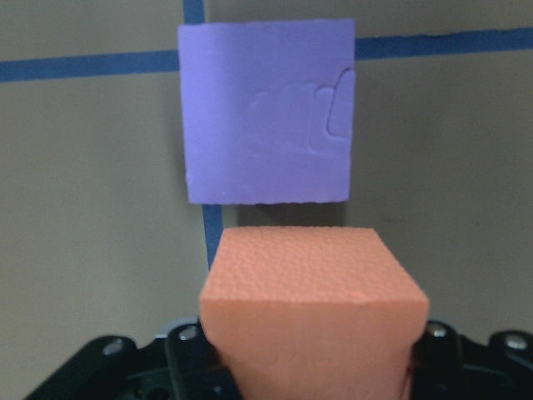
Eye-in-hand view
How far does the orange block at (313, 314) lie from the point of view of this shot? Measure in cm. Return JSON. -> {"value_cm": 10.3}
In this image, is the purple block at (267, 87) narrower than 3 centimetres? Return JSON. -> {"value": false}
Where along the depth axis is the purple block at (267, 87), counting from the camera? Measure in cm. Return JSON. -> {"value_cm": 13.0}
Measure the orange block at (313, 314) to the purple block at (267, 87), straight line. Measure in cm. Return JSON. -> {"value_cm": 7.4}
